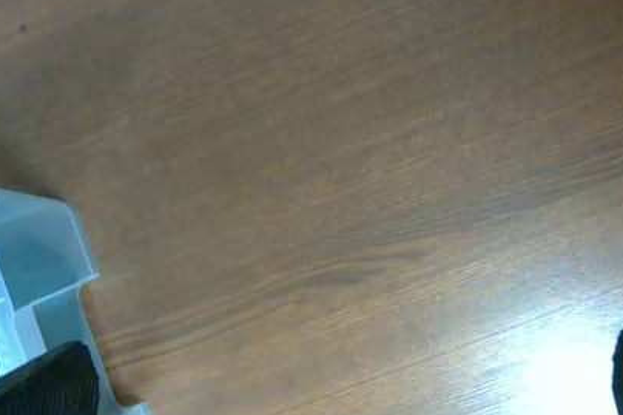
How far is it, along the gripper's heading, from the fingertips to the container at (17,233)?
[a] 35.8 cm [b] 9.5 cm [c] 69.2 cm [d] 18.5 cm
d
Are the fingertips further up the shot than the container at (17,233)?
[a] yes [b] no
b
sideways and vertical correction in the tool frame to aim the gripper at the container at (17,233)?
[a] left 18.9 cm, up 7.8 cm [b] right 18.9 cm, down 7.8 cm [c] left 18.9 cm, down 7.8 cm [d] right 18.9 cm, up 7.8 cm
c
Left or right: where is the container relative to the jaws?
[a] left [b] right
a
